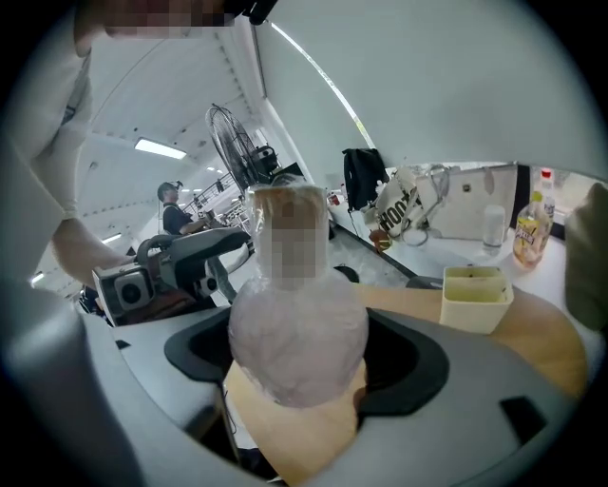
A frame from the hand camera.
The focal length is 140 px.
**What's farther from the viewpoint: the surface at (207, 179) or the surface at (422, 229)? Reply in plain English.**
The surface at (207, 179) is further away.

**Let me know the depth of the surface at (369, 291). Reply in plain English.**
38.4 cm.

**For my depth test, please say which of the surface at (340, 254) and the surface at (307, 177) is the farther object. Reply in plain English.**
That's the surface at (307, 177).

**Is it the case that the surface at (423, 192) lies farther from the camera than the surface at (386, 242)? True or false?**
False

**Distance from the surface at (369, 291) to the surface at (207, 179)? Reply in plain English.**
Roughly 486.7 cm in a straight line.

